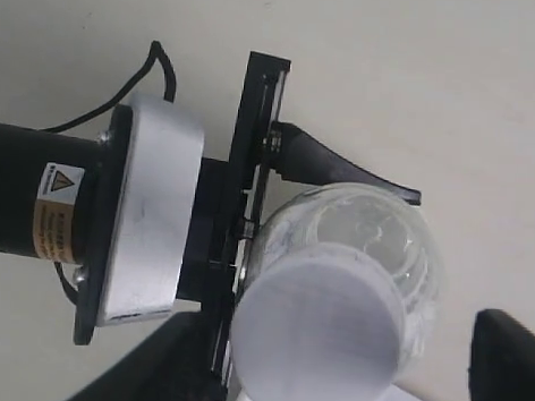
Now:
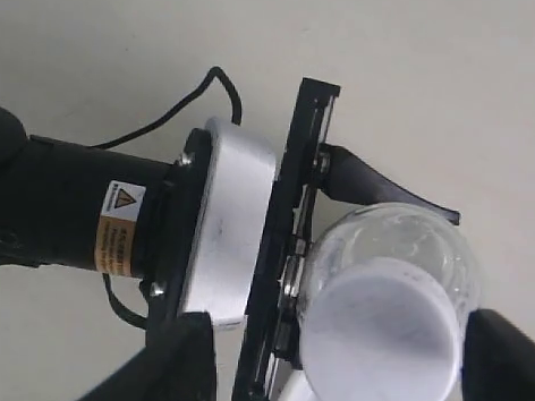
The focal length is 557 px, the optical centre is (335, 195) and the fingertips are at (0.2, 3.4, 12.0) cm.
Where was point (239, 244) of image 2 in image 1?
[166, 226]
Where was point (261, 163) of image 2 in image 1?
[188, 139]
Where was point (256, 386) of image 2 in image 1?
[213, 375]
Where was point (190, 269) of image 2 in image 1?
[112, 252]
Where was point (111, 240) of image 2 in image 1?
[49, 225]
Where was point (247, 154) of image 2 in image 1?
[172, 130]
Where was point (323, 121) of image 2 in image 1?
[275, 99]
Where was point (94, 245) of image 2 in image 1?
[32, 230]
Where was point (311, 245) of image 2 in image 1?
[259, 228]
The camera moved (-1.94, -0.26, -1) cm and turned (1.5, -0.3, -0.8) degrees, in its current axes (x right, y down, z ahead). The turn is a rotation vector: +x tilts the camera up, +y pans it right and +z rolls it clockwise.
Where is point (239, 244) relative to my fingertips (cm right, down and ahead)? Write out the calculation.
Match in image 1: (166, 226)
Lens distortion: small
Without the rotation = (166, 226) rotated by (-1.5, 0.3, 0.8) degrees = (168, 238)
Shift in x = 168 - 239 = -71 px
Pixels from centre = 168 - 335 = -167 px
Depth = (focal length * move right - pixels from centre * move ahead) / shift = (557 * (-1.94) - (-167) * (-1)) / (-71) = (-1080.58 - 167) / (-71) = -1247.58 / (-71) = 17.6 cm
Right of the camera = (x - centre x) * depth / focal length = (239 - 335) * 17.6 / 557 = -3.0 cm
Down from the camera = (y - centre y) * depth / focal length = (244 - 195) * 17.6 / 557 = 1.5 cm
From the fingertips = (right, down, depth) - fingertips = (-3.0, 1.5, 17.6) - (0.2, 3.4, 12.0) = (-3.2, -1.9, 5.6) cm
Between the fingers? no
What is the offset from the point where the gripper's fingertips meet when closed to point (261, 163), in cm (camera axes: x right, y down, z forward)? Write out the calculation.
Match in image 1: (188, 139)
Lens distortion: small
Without the rotation = (188, 139) rotated by (-1.5, 0.3, 0.8) degrees = (192, 152)
Shift in x = 192 - 261 = -69 px
Pixels from centre = 192 - 335 = -143 px
Depth = (focal length * move right - pixels from centre * move ahead) / shift = (557 * (-1.94) - (-143) * (-1)) / (-69) = (-1080.58 - 143) / (-69) = -1223.58 / (-69) = 17.7 cm
Right of the camera = (x - centre x) * depth / focal length = (261 - 335) * 17.7 / 557 = -2.4 cm
Down from the camera = (y - centre y) * depth / focal length = (163 - 195) * 17.7 / 557 = -1.0 cm
From the fingertips = (right, down, depth) - fingertips = (-2.4, -1.0, 17.7) - (0.2, 3.4, 12.0) = (-2.6, -4.4, 5.7) cm
Between the fingers? no
